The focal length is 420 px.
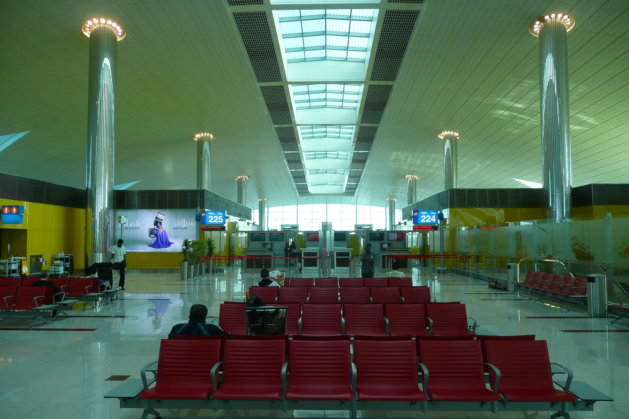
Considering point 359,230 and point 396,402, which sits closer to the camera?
point 396,402

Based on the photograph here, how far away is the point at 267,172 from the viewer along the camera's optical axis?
37656mm

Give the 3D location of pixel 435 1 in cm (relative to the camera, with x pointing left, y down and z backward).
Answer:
(-355, -614, -1239)

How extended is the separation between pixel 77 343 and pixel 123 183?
96.9 feet

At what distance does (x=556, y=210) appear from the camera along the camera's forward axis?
1328 centimetres

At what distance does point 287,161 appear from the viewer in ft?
116

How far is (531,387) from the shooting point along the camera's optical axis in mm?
3670

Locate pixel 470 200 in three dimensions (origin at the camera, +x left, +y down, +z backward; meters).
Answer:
(-8.00, -0.46, -21.56)

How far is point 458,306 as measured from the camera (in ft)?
19.3

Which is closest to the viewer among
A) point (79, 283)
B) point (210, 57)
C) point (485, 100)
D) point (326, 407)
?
point (326, 407)

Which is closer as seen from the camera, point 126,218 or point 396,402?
point 396,402

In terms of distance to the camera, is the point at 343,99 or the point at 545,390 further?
the point at 343,99

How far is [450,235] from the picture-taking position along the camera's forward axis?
22.5 metres

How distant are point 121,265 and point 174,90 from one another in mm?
8524

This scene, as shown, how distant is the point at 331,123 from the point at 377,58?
8173 mm

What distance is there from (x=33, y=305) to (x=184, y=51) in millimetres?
10105

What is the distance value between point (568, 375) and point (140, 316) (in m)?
8.24

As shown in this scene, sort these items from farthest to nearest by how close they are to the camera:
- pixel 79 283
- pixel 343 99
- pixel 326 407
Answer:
pixel 343 99
pixel 79 283
pixel 326 407

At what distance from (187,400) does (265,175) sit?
35370mm

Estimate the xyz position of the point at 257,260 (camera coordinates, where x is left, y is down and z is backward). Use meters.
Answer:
(2.99, 2.70, -22.14)

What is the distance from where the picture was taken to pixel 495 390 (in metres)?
3.54

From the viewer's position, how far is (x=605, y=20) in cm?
1214

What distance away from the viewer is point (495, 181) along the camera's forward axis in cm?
3384
